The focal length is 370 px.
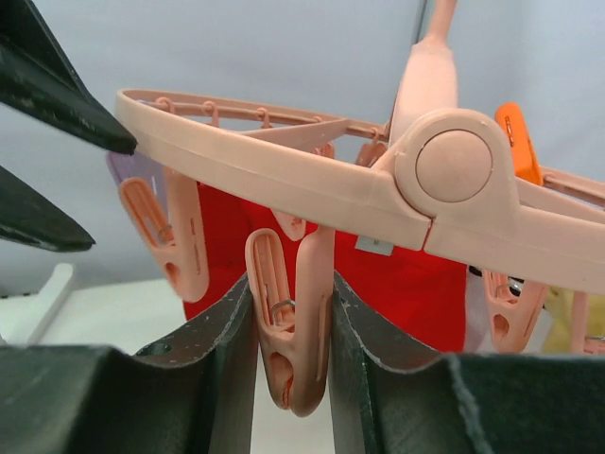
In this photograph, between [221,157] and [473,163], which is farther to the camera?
[221,157]

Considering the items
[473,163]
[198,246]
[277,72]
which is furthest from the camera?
[277,72]

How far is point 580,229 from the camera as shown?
0.270ft

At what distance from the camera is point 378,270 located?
312 millimetres

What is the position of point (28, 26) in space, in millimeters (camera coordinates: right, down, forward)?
(-97, -72, 131)

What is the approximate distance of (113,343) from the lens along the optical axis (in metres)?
0.508

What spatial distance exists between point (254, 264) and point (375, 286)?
210mm

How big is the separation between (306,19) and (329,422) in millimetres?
543

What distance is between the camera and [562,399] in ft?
0.103

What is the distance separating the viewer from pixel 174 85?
52.8cm

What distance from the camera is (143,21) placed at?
0.476 meters

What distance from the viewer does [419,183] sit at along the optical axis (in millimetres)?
84

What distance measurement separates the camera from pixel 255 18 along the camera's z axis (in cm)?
51.1

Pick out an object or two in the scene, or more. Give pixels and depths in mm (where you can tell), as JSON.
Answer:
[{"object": "orange peg", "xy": [515, 141]}, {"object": "red sock", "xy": [236, 227]}, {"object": "hanger ring", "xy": [284, 170]}, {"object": "dangling clip peg", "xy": [299, 331], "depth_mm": 111}]

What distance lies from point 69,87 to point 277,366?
118 millimetres

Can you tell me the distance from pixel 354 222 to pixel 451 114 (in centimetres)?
3.2

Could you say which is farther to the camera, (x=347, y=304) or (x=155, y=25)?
(x=155, y=25)

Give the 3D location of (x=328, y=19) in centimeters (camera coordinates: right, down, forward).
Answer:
(3.8, -30.9, 53.9)
